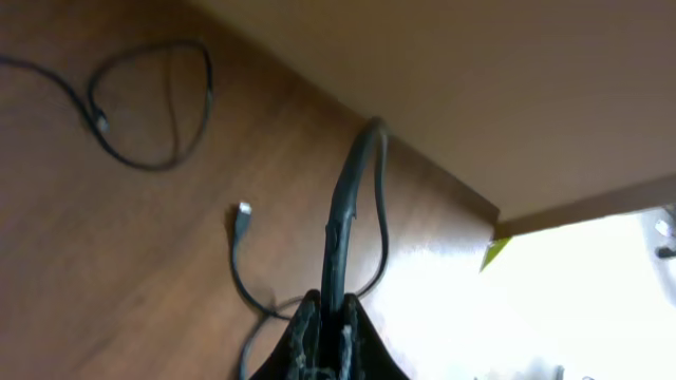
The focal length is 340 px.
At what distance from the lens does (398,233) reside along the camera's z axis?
506 millimetres

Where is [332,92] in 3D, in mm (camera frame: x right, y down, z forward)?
(-4, -153, 545)

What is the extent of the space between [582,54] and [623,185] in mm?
193

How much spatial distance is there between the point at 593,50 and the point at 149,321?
21.01 inches

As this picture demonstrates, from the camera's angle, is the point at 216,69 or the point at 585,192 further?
the point at 216,69

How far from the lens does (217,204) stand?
44.9 centimetres

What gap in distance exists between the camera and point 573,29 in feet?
0.999

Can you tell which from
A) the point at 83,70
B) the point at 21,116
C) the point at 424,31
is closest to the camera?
the point at 424,31

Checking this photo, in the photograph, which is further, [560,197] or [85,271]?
[560,197]

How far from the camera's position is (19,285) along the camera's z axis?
368 millimetres

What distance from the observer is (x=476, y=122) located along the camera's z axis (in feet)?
1.473

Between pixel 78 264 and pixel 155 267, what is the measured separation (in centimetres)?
8.1

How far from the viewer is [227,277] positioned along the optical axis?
1.397 ft

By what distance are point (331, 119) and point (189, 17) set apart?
0.268 meters

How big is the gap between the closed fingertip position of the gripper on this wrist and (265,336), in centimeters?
36.4

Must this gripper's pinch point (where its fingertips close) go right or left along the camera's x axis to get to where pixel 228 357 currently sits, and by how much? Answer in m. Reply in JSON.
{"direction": "left", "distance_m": 0.125}

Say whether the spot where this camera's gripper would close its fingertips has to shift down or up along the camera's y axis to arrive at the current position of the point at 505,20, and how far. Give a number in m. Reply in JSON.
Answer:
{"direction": "up", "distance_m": 0.197}

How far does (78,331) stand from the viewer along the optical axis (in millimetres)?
369

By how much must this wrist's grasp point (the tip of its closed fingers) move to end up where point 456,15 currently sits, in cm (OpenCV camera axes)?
(12.5, -21.2, 25.3)

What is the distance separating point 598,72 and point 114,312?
56.2 cm

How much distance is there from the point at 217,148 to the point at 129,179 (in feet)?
0.376

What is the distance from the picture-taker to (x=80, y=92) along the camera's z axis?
44.5 centimetres

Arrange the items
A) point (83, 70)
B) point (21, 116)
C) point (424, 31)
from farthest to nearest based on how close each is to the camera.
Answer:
point (83, 70) → point (21, 116) → point (424, 31)

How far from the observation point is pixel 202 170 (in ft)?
1.499

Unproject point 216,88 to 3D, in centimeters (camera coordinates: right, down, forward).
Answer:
(-17.4, -14.7, 49.8)

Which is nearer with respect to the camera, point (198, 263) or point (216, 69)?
point (198, 263)

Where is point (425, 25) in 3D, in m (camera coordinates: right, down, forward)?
(0.100, -0.180, 0.376)
